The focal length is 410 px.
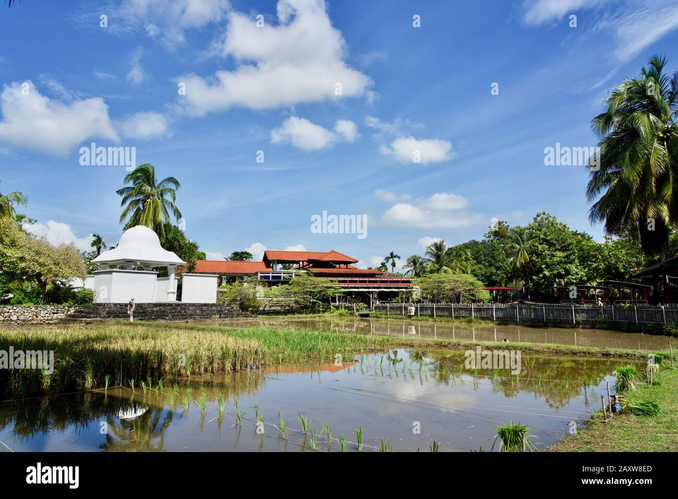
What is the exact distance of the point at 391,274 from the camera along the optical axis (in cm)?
4619

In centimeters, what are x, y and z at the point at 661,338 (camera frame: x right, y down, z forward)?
(1276, 353, 1605)

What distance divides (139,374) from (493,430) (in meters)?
6.74

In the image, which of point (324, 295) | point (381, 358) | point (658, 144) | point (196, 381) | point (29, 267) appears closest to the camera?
point (196, 381)

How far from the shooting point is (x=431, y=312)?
95.9 feet

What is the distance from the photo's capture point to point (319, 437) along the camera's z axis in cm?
546

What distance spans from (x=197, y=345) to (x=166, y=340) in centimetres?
110

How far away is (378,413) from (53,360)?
19.6ft

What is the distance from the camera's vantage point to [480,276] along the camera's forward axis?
152 ft

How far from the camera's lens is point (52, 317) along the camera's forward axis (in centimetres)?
1980

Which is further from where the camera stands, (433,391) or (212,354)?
(212,354)

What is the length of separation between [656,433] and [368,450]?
3.48m

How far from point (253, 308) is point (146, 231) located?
10.4 meters

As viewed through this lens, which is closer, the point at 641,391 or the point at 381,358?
the point at 641,391

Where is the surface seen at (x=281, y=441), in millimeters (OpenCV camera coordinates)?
(-753, 2506, 5297)

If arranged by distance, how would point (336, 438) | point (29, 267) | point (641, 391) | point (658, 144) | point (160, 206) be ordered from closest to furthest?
point (336, 438)
point (641, 391)
point (658, 144)
point (29, 267)
point (160, 206)

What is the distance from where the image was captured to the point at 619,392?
736 centimetres

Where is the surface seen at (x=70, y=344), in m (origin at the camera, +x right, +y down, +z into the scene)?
(-5.82, 2.07, 8.78)

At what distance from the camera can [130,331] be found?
503 inches

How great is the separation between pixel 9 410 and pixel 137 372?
220cm

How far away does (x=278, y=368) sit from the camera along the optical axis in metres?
10.6

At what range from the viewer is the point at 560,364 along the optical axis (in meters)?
11.2

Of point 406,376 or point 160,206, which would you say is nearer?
point 406,376
